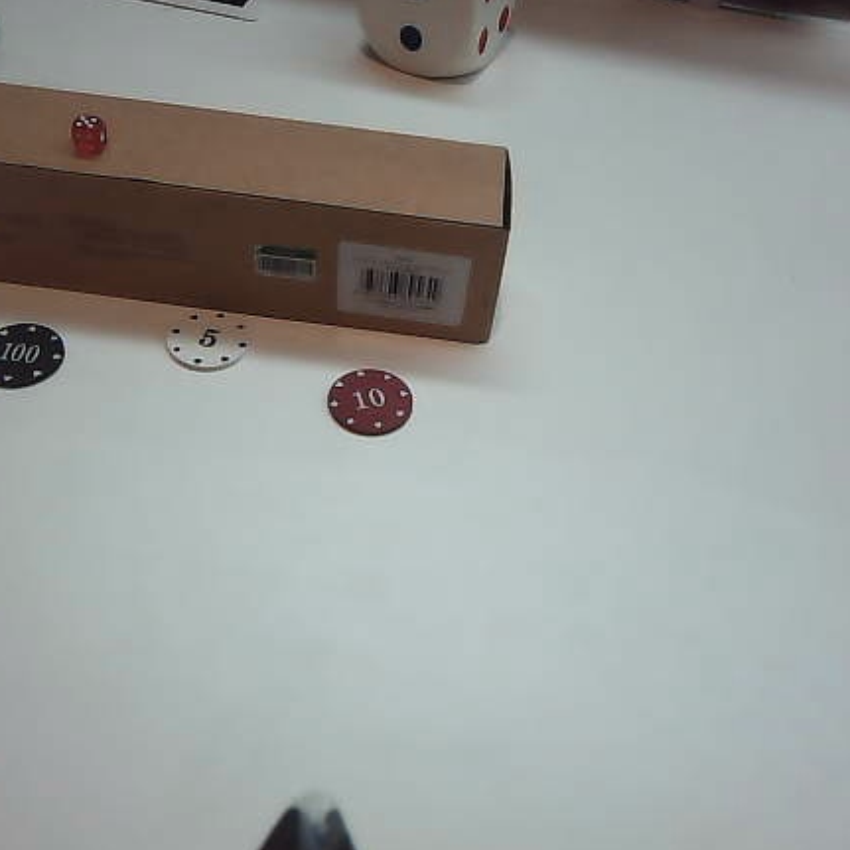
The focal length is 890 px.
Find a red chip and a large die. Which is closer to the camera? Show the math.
Red chip: at (369, 401), depth: about 40.5 cm
Large die: at (426, 32), depth: about 56.5 cm
Depths: 40.5 < 56.5
Closer to the camera: red chip
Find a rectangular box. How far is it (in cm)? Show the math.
Position in the image: (219, 210)
Opposite edges: (160, 300), (185, 106)
Span in pixels = sqrt((185 - 160)^2 + (300 - 106)^2) = 196 px
Actual span: about 9.0 cm
Depth = focal length * actual span / span in pixels = 890 * 9.0 / 196 = 40.9 cm
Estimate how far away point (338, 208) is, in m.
0.388
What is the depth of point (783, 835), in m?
0.299
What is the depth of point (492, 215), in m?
0.392
